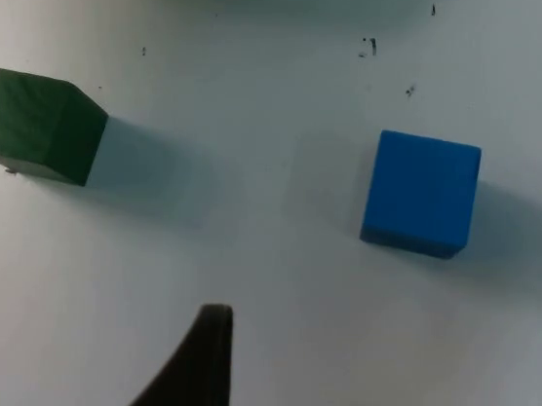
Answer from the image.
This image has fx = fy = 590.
How wide is the blue cube near 421,192, so I know how far to open the claw (inches)? Just the number.
Answer: 1.9
Any idea how far the green cube near 35,127 is from the blue cube near 421,192 (inches)? Just the number.
Answer: 8.2
Estimate the distance from the camera to the green cube near 35,127. Give it in inches. Just the number.
Answer: 12.9
What's the distance from my viewpoint to the blue cube near 421,192 (inches)? Just the number.
Answer: 11.3
